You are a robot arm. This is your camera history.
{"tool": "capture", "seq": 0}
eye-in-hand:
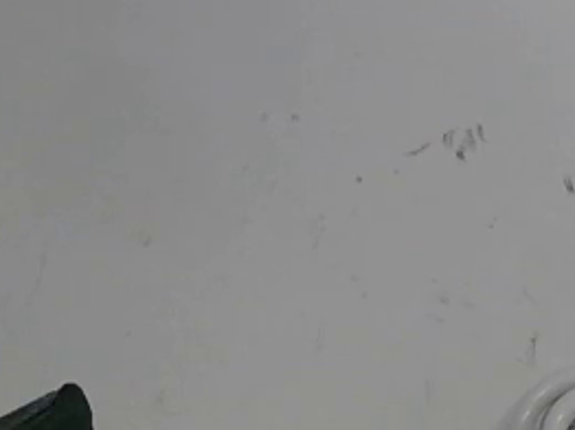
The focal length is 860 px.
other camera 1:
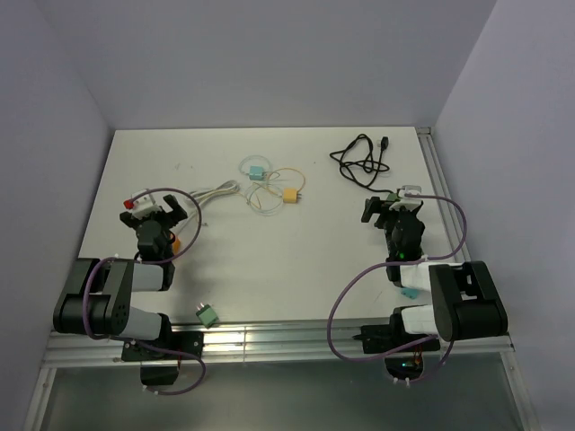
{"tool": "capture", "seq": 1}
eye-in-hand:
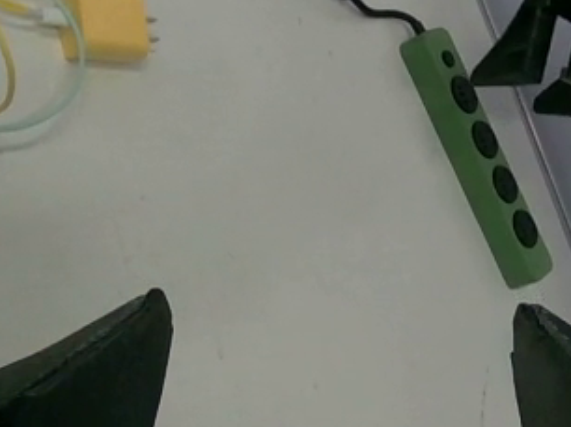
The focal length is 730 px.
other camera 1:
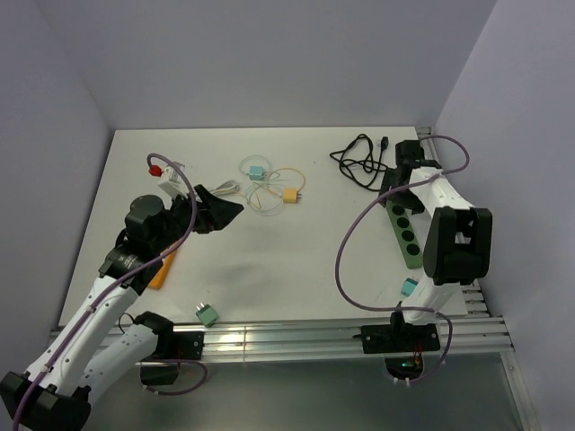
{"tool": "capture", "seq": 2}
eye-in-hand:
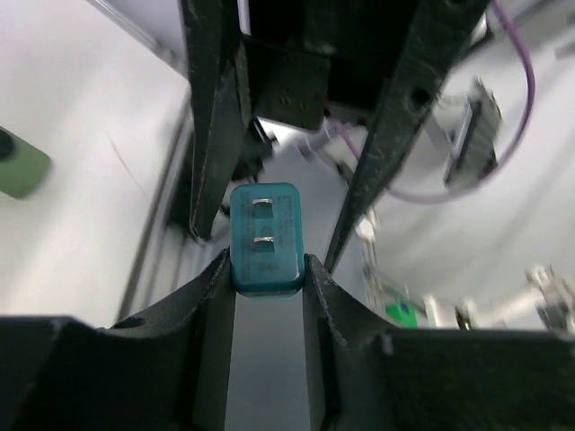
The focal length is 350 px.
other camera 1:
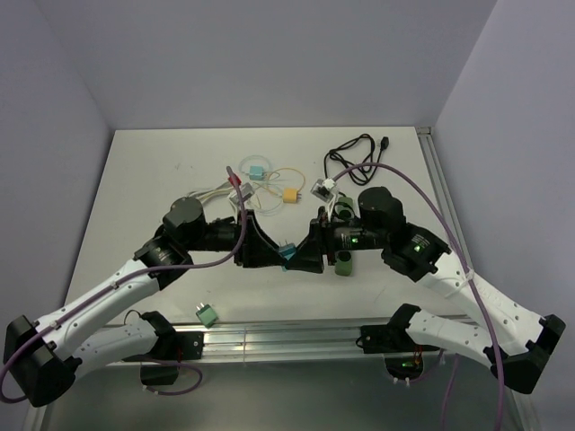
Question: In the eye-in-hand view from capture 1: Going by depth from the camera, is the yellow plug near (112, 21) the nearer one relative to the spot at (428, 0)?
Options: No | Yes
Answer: Yes

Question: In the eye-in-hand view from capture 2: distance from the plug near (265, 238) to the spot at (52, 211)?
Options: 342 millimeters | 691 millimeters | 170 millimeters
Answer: 342 millimeters

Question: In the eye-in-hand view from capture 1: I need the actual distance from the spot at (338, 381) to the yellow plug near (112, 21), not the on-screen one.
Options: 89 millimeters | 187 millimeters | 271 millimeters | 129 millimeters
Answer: 271 millimeters

